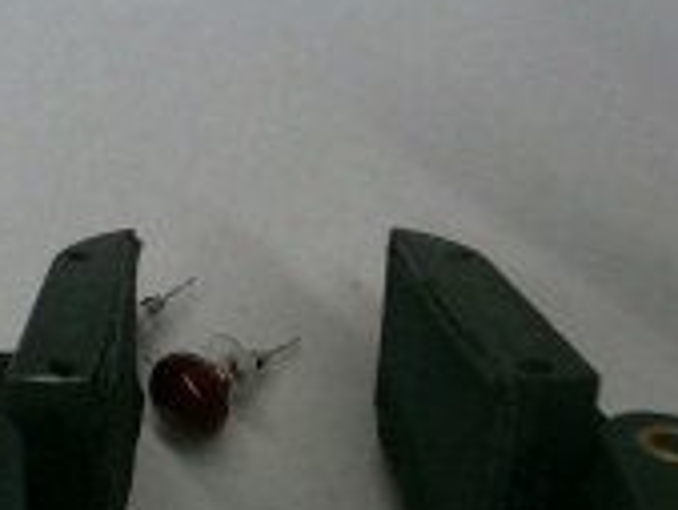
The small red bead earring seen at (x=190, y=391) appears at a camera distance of 4.1 inches.
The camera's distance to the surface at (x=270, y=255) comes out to 4.9 inches.
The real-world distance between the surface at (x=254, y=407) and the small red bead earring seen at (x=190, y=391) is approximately 0.4 inches.
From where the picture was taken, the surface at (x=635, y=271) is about 4.7 inches away.
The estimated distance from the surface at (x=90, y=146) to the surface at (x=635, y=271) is 3.2 inches.
